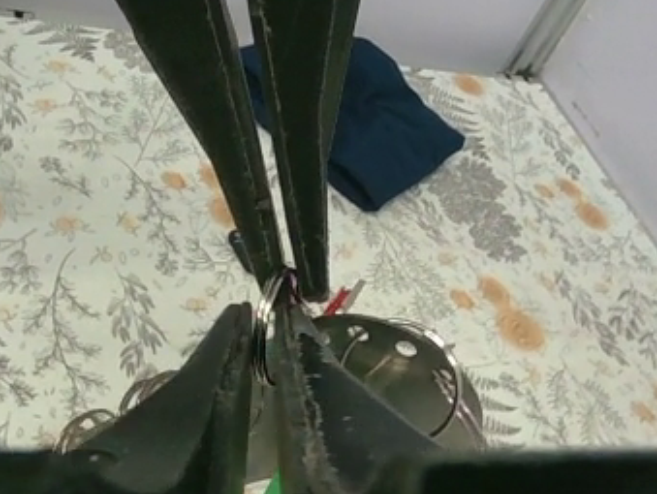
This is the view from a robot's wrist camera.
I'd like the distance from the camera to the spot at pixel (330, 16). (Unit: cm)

12.6 centimeters.

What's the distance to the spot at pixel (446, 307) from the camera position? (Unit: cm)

64.8 centimeters.

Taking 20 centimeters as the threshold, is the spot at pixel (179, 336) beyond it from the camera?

Yes.

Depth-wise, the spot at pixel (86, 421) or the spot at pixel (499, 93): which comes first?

The spot at pixel (86, 421).

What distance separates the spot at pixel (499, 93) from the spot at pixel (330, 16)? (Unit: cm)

83.7 centimeters.

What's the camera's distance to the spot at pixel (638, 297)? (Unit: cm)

75.5 centimeters.

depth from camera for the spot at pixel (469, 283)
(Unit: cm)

67.7 centimeters.

